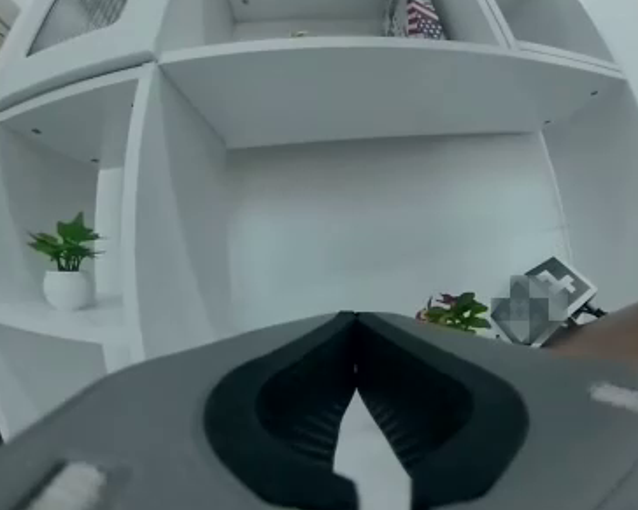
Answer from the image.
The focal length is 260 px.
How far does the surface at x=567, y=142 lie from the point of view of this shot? 37.8 cm
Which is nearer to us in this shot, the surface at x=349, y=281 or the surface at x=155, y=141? the surface at x=155, y=141
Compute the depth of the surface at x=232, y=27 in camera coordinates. 41.2 cm
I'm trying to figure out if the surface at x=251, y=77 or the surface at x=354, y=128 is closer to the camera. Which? the surface at x=251, y=77
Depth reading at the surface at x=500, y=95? 29.0 cm
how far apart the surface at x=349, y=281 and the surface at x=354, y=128 27.1 cm
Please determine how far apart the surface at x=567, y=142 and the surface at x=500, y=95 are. 26.2 cm
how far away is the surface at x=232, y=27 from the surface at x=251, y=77 34.4 cm
